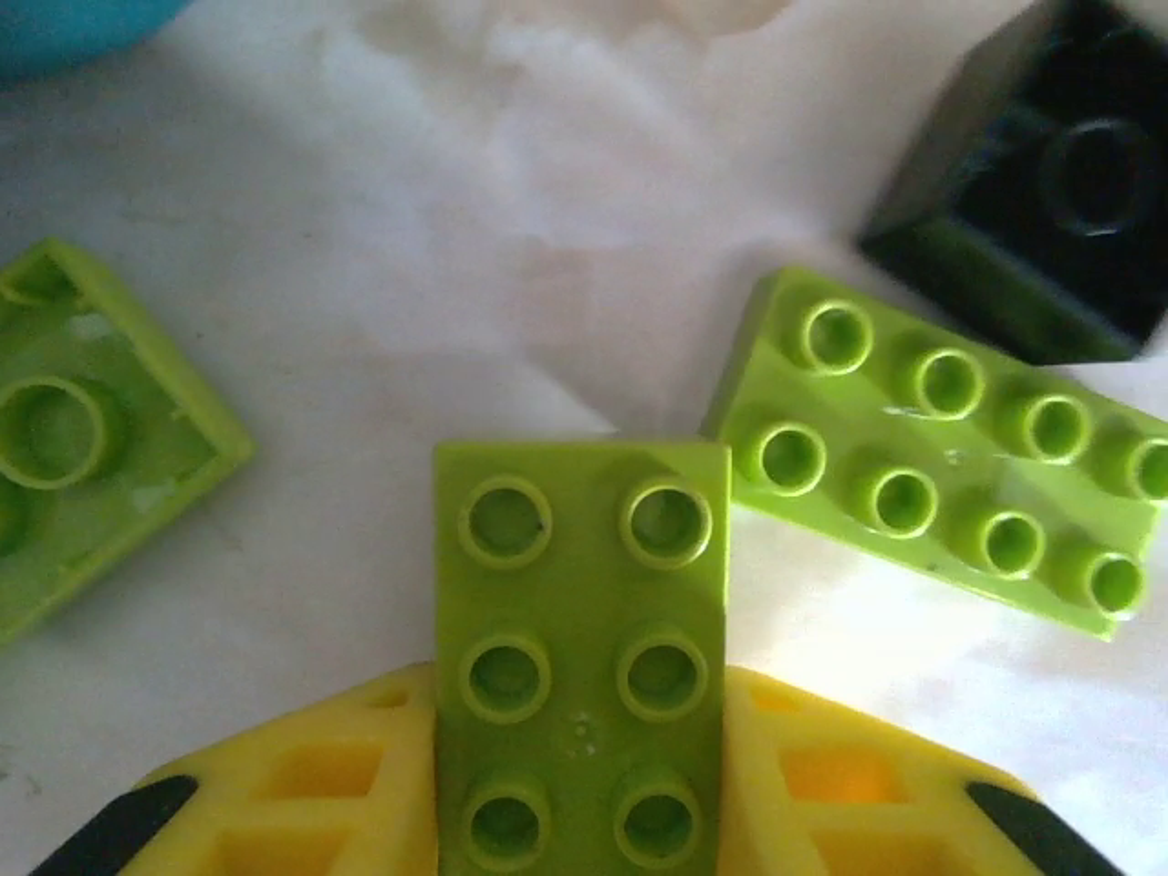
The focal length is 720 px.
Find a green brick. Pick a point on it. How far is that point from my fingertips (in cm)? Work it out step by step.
Where the fingertips would meet: at (578, 706), depth ≈ 9.4 cm
Green brick: at (581, 552), depth ≈ 7.5 cm
Forward = object depth − fingertip depth = 7.5 − 9.4 = -1.9 cm
Right of the fingertips ≈ 0.0 cm
Down from the fingertips ≈ -2.3 cm
Distance = √(forward² + right² + down²) = √((-1.9)² + 0.0² + (-2.3)²) = 3.0 cm
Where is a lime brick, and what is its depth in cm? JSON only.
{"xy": [115, 437], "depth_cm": 8.3}
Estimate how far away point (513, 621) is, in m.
0.075
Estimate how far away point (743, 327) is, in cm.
9.9
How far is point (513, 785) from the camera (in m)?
0.073
